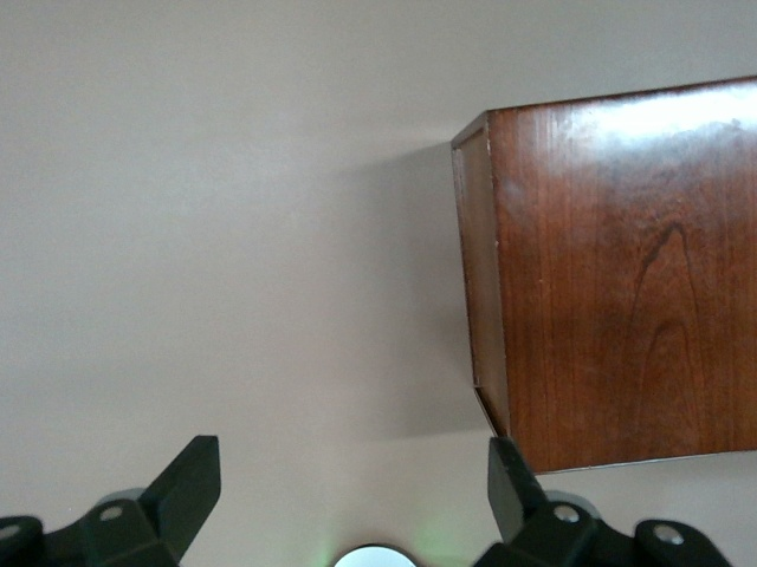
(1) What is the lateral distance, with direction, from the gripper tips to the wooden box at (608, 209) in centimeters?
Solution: 20.7 cm to the right.
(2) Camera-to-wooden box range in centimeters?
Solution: About 39.7 cm.
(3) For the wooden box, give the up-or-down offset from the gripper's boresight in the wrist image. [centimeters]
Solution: 11.0 cm up.
